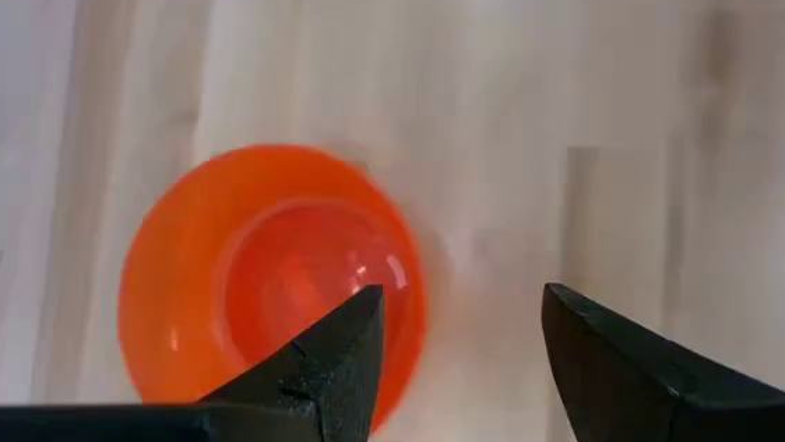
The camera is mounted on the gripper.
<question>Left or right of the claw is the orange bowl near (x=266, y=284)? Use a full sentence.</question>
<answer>The orange bowl near (x=266, y=284) lies to the gripper's left.</answer>
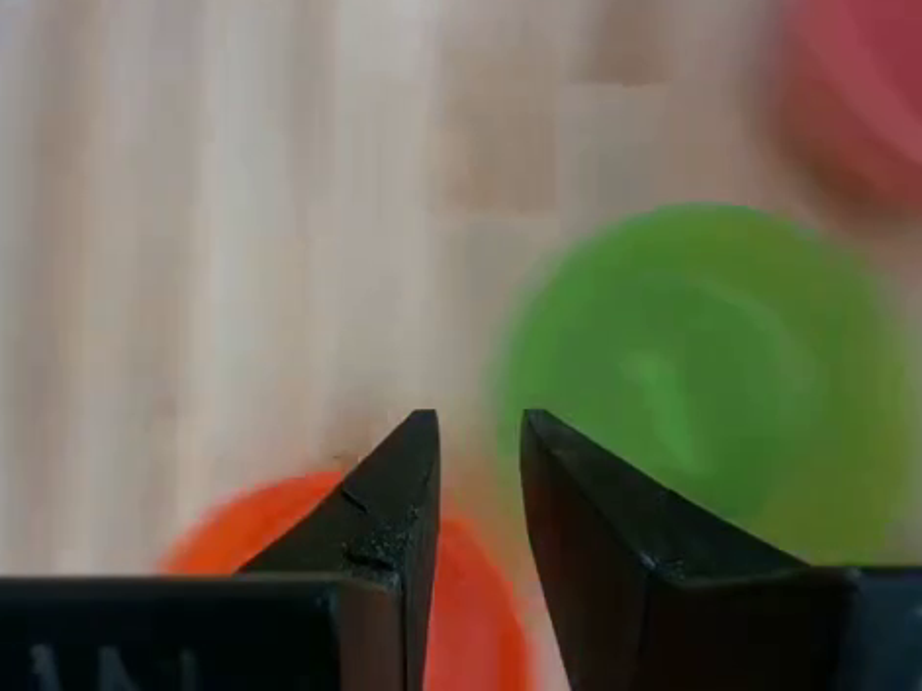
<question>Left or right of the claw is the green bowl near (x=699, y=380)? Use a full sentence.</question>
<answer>The green bowl near (x=699, y=380) lies to the gripper's right.</answer>
